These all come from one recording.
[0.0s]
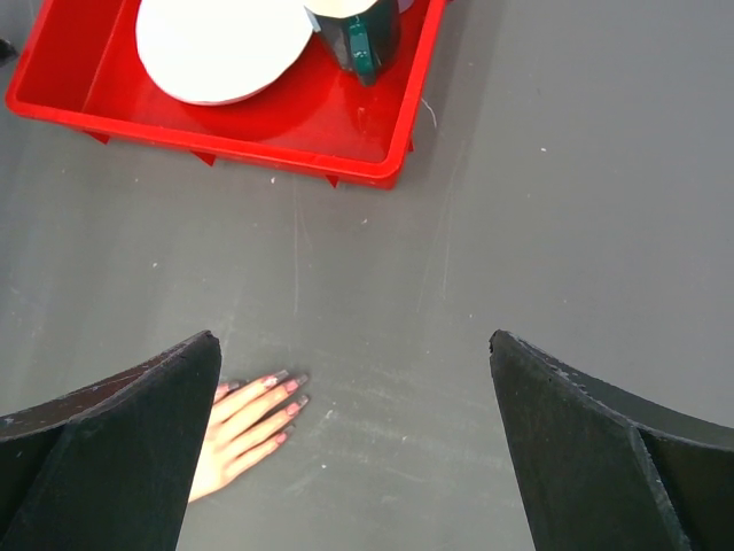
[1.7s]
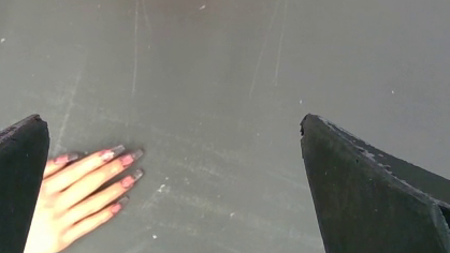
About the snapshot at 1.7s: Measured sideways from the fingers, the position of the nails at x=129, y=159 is 0.053 meters to the left.
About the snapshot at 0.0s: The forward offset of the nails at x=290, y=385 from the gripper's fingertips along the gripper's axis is 0.117 meters.
